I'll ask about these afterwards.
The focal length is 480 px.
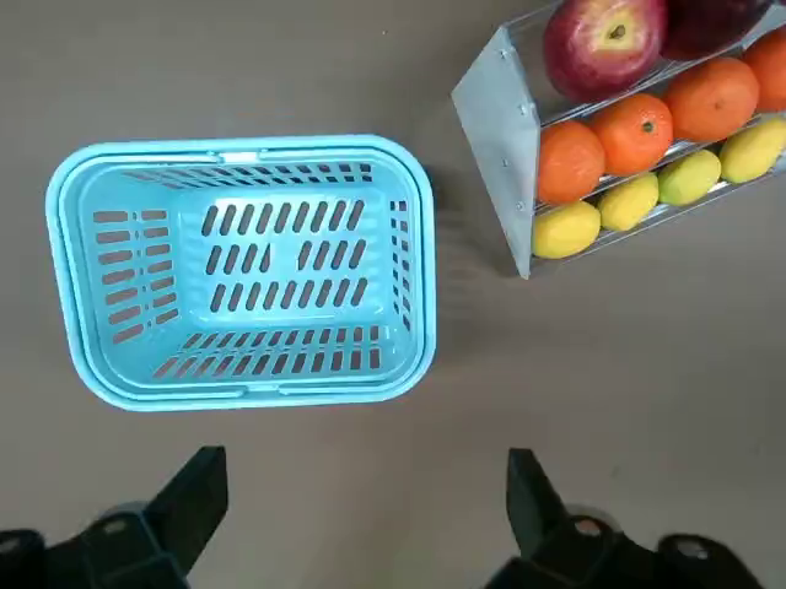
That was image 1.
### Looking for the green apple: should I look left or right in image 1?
right

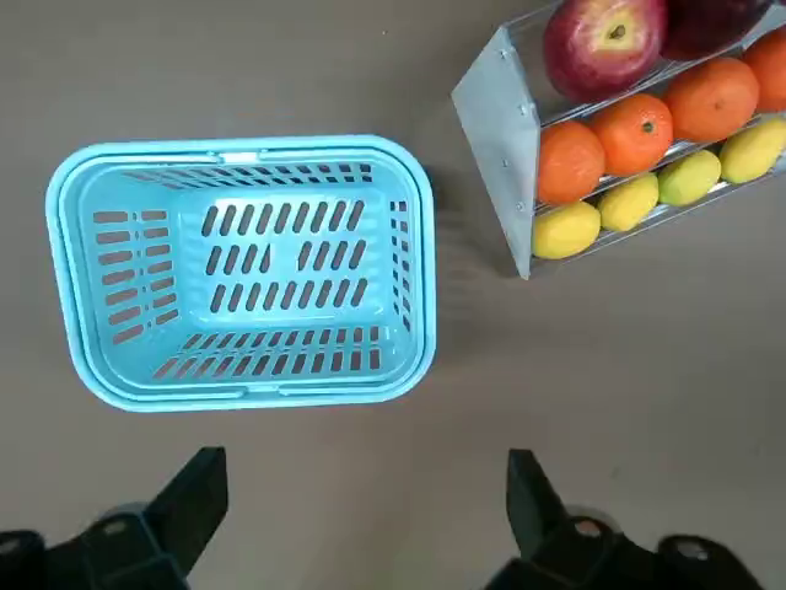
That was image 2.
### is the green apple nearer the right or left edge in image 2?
right

